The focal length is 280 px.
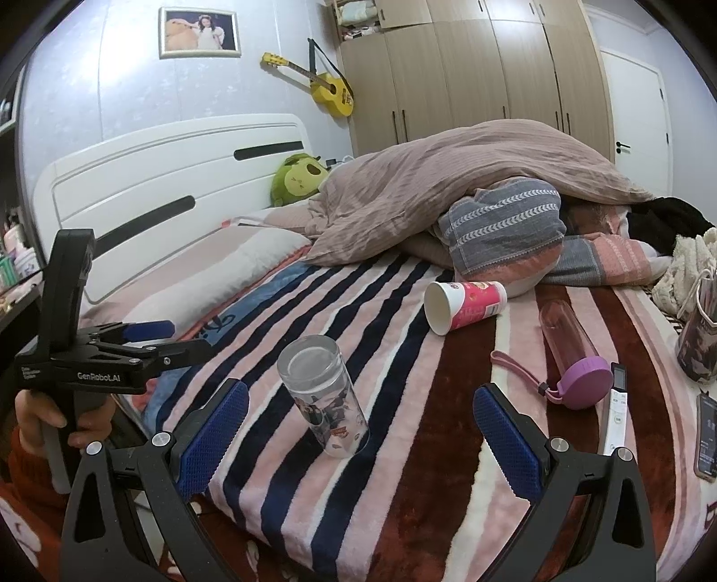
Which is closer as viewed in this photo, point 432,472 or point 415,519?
point 415,519

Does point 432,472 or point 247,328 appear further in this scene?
point 247,328

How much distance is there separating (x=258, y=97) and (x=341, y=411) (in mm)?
1641

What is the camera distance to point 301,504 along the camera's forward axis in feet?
0.755

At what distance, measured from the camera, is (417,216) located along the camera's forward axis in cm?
59.2

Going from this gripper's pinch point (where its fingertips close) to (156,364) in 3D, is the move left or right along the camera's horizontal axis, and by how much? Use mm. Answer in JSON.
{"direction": "left", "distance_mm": 130}

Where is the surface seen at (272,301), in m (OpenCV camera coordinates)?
(-0.189, -0.005, 0.596)

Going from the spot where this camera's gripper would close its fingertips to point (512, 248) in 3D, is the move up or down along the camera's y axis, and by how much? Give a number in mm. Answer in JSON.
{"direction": "up", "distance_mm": 134}

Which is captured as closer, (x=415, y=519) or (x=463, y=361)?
(x=415, y=519)

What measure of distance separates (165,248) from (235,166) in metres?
0.495

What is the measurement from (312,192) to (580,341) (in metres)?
1.274

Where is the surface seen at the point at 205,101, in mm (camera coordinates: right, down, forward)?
(-711, -951, 875)

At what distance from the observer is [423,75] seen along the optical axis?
151.7cm

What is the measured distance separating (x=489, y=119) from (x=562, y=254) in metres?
1.692

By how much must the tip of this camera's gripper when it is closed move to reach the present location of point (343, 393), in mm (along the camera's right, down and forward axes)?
(-13, 42, 104)

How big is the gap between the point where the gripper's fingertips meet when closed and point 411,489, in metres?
0.180

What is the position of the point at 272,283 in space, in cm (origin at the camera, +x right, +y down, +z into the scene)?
(-21.7, -5.3, 67.9)

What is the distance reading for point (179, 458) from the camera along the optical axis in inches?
2.40

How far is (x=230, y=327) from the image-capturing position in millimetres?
523

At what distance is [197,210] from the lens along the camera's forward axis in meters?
0.895

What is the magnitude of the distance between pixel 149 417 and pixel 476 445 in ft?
1.642

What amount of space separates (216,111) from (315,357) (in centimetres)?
136.3

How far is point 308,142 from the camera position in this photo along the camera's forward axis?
1.447m

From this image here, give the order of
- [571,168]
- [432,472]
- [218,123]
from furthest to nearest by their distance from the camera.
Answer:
[218,123] → [571,168] → [432,472]

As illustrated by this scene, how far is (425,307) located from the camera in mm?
443

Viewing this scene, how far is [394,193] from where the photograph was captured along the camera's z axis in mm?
642

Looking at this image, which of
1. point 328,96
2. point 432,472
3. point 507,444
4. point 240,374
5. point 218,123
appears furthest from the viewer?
point 328,96
